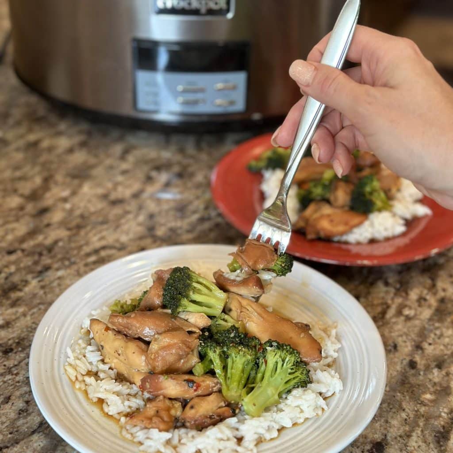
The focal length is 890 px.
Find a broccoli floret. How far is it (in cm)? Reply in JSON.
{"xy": [228, 360], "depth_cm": 63.3}
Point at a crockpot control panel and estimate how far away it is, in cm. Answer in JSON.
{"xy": [190, 77], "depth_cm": 90.4}
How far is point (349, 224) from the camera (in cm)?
80.8
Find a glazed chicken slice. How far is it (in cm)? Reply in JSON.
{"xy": [273, 326], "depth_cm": 65.4}
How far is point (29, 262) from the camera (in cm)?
80.2
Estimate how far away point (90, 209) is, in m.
0.881
